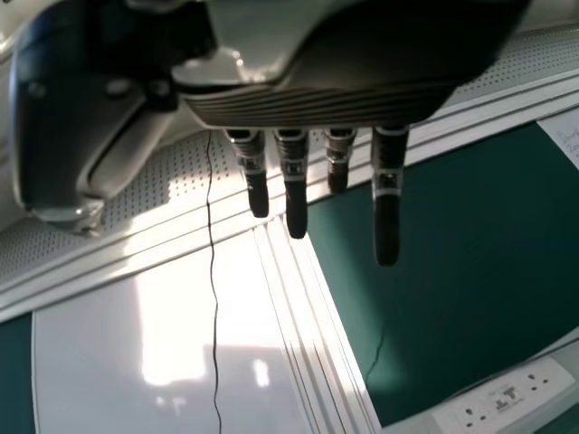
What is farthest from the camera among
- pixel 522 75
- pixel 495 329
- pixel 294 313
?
pixel 522 75

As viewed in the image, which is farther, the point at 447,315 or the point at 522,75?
the point at 522,75

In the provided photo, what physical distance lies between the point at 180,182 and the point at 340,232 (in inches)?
17.37

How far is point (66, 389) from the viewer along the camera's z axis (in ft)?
1.986

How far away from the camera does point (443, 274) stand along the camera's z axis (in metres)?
0.610

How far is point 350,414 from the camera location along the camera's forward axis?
0.524m

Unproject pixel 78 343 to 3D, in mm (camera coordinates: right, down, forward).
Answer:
(-544, 297, 664)

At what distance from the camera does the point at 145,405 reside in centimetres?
57.8

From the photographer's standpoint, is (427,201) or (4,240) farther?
(4,240)

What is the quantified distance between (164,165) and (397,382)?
2.573 ft

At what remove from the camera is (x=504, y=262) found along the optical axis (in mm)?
588

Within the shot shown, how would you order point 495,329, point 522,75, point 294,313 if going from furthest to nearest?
point 522,75 > point 294,313 > point 495,329

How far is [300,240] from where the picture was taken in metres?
0.717

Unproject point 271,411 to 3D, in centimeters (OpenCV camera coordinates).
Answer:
(-6.6, 34.8, 55.0)

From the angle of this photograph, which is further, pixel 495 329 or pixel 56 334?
pixel 56 334

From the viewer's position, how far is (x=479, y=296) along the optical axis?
570 millimetres

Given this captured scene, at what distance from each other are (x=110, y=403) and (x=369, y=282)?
599mm

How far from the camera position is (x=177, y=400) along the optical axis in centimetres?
57.9

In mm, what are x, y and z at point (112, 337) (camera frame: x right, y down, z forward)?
(-440, 270, 664)

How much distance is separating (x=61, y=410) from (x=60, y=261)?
1.279 ft

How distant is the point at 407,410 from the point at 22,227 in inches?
46.71

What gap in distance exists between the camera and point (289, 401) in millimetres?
556

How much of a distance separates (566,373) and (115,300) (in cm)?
90.5
